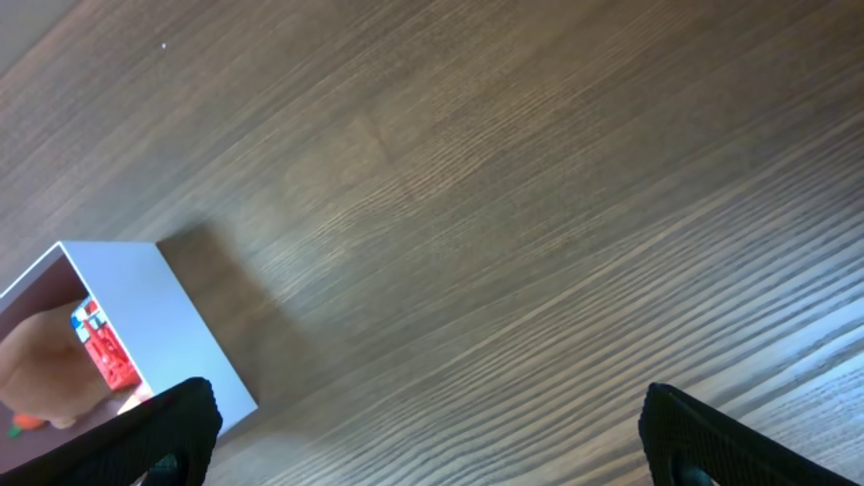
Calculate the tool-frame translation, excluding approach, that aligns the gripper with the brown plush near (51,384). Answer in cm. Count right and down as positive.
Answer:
-31.0, 18.3
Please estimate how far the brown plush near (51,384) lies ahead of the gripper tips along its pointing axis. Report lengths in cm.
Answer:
20.2
